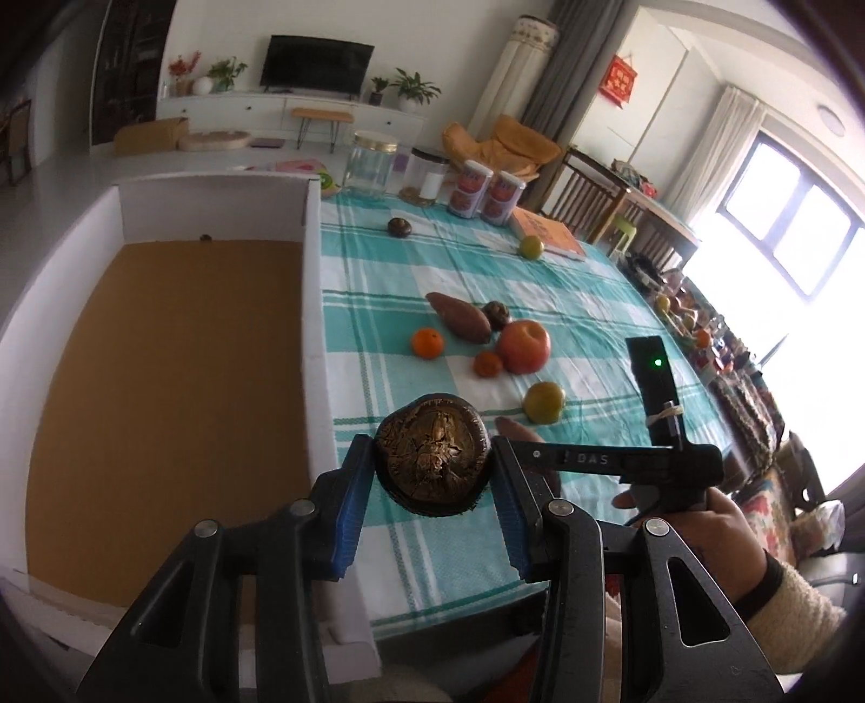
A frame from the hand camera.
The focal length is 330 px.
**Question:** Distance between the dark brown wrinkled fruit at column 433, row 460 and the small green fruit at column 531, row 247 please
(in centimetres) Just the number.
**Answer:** 61.5

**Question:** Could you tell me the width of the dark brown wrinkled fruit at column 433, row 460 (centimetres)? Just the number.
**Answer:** 3.8

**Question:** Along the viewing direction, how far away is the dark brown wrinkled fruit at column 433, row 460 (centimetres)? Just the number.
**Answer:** 9.9

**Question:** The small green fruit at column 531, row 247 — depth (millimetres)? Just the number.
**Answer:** 621

